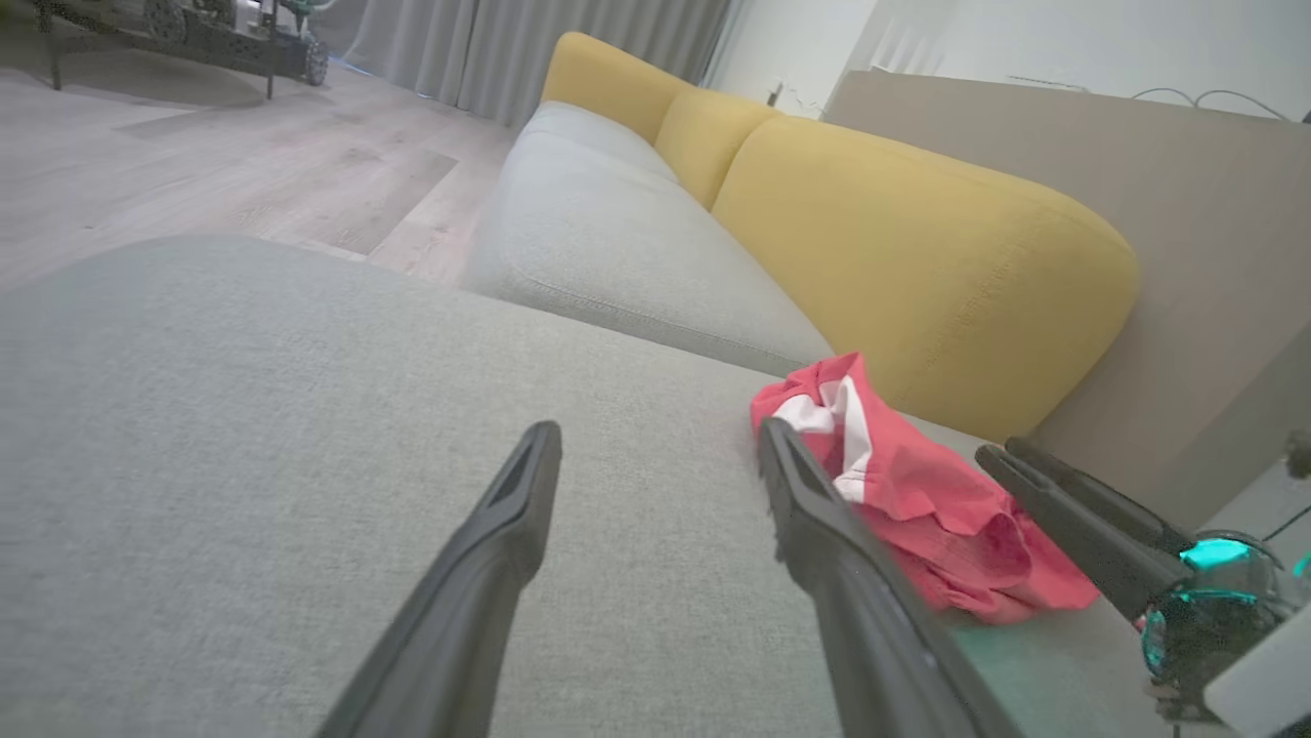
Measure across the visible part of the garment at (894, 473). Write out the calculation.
Physical span ≈ 20.5 cm
Edge pixels: (794, 372), (1032, 613)
Apparent span = √((1032 - 794)² + (613 - 372)²) = 339 px
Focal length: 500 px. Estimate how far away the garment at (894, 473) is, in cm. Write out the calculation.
Depth = focal length · physical span / apparent span = 500 · 20.5 / 339 = 30.2 cm
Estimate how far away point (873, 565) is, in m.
0.07
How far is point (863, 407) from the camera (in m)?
0.29
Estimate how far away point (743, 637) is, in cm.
23.0
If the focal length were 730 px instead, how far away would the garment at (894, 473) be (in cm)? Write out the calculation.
Depth = focal length · physical span / apparent span = 730 · 20.5 / 339 = 44.1 cm
